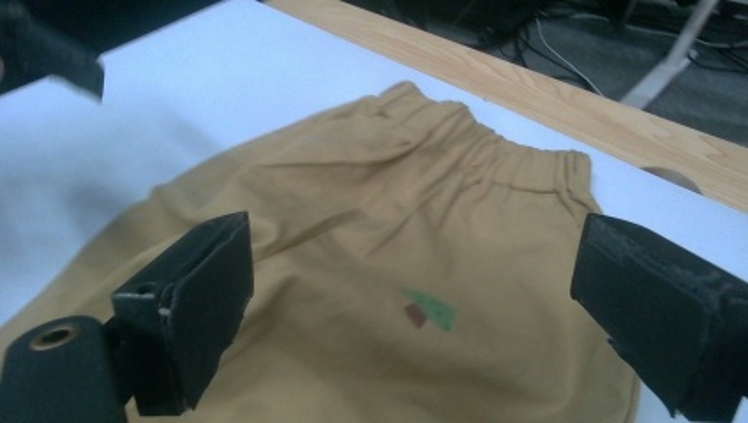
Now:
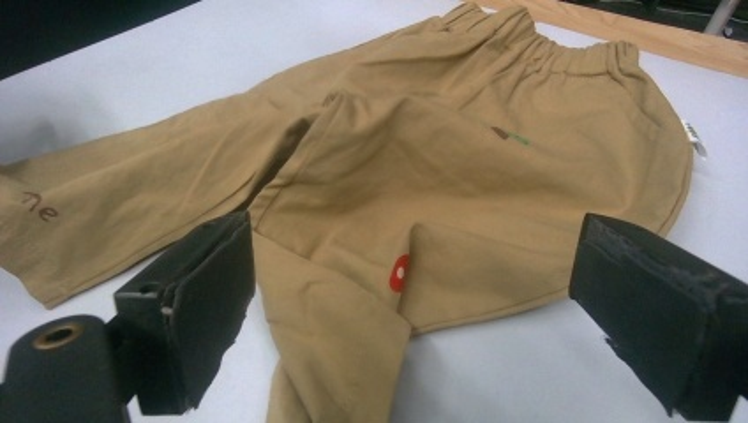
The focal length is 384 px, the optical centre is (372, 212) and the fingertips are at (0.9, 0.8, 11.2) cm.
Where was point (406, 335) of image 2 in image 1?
out of view
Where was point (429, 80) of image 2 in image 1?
[347, 186]
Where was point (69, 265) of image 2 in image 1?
out of view
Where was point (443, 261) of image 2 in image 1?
out of view
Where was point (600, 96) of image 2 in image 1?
[546, 223]
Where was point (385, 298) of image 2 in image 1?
out of view
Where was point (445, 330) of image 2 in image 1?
out of view
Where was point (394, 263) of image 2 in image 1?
out of view
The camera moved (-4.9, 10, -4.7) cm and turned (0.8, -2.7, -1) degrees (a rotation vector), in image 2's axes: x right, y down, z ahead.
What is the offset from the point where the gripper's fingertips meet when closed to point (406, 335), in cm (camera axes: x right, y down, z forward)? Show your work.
Same point in image 1: out of view, so can't triangulate
Estimated depth: about 18.2 cm
Right of the camera = (x - centre x) * depth / focal length = (406 - 372) * 18.2 / 384 = 1.6 cm
Down from the camera = (y - centre y) * depth / focal length = (335 - 212) * 18.2 / 384 = 5.8 cm
Offset = (right, down, depth) - fingertips = (1.6, 5.8, 18.2) - (0.9, 0.8, 11.2) = (0.7, 5.0, 7.0) cm
Between the fingers? no
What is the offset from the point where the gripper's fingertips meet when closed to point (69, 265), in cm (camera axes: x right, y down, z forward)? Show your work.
Same point in image 1: out of view, so can't triangulate
Estimated depth: about 24.4 cm
Right of the camera: about -19.5 cm
Down from the camera: about 3.4 cm
Offset = (right, down, depth) - fingertips = (-19.5, 3.4, 24.4) - (0.9, 0.8, 11.2) = (-20.4, 2.6, 13.2) cm
Between the fingers? no
